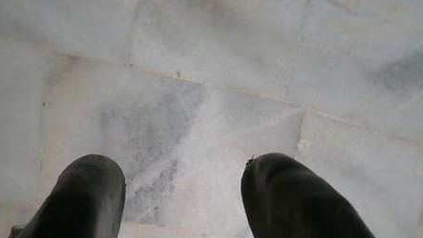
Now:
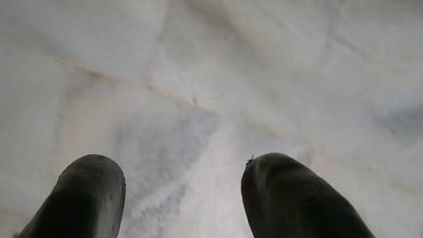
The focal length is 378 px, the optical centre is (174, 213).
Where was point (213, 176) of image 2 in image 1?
[204, 149]
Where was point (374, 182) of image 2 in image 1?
[372, 139]
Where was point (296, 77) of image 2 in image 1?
[279, 39]
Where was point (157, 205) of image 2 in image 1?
[150, 184]
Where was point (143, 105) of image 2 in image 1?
[125, 84]
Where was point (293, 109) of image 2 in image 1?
[280, 72]
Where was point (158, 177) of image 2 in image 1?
[148, 155]
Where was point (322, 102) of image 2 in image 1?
[309, 61]
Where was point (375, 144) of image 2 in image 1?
[369, 100]
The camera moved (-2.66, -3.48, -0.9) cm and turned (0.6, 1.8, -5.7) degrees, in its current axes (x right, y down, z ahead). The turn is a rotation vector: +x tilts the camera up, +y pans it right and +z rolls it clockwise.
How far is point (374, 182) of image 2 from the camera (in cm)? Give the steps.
Match in image 1: (372, 139)
Lens distortion: small
Corrected for the turn = (372, 139) rotated by (-0.6, -1.8, 5.7) degrees = (363, 163)
Disparity in y = 163 - 182 = -19 px
Pixels from centre = 163 - 213 = -50 px
Depth = (focal length * move down - pixels from centre * move ahead) / disparity = (378 * (-3.48) - (-50) * (-0.9)) / (-19) = (-1315.44 - 45) / (-19) = -1360.44 / (-19) = 71.6 cm
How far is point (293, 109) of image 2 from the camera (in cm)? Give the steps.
Match in image 1: (280, 72)
Lens distortion: small
Corrected for the turn = (280, 72) rotated by (-0.6, -1.8, 5.7) degrees = (280, 88)
Disparity in y = 88 - 109 = -21 px
Pixels from centre = 88 - 213 = -125 px
Depth = (focal length * move down - pixels from centre * move ahead) / disparity = (378 * (-3.48) - (-125) * (-0.9)) / (-21) = (-1315.44 - 112.5) / (-21) = -1427.94 / (-21) = 68.0 cm
